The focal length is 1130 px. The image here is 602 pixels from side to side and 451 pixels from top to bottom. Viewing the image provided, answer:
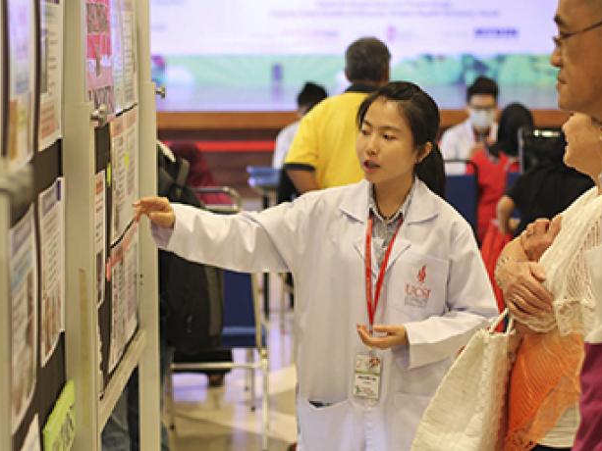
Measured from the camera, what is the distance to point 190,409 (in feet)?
17.9

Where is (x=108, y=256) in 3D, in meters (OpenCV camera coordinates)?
(-0.40, 0.06, 2.36)

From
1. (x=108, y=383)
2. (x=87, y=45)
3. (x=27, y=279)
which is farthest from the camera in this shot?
(x=108, y=383)

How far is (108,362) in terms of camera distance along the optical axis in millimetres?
2420

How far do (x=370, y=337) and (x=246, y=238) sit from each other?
42cm

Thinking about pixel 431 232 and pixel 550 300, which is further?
pixel 431 232

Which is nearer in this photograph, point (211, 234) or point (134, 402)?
point (211, 234)

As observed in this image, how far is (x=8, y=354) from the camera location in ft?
4.28

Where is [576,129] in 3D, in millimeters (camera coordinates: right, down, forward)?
(556, -193, 2271)

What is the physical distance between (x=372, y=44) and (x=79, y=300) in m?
3.49

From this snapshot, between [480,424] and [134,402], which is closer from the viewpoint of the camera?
[480,424]

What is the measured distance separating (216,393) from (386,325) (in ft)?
9.95

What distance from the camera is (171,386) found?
4897 mm

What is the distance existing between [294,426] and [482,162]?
2.58m

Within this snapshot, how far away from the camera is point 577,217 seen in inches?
84.0

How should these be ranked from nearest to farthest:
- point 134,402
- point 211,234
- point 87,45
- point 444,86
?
point 87,45
point 211,234
point 134,402
point 444,86

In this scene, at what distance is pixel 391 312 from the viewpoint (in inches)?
115

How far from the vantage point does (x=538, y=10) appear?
36.8 ft

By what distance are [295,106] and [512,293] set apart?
9.40 m

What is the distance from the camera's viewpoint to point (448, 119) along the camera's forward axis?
10916 mm

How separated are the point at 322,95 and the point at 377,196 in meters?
4.99

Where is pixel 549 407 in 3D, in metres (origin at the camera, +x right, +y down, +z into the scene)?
(0.47, 0.34, 2.13)

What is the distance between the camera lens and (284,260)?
9.88 ft
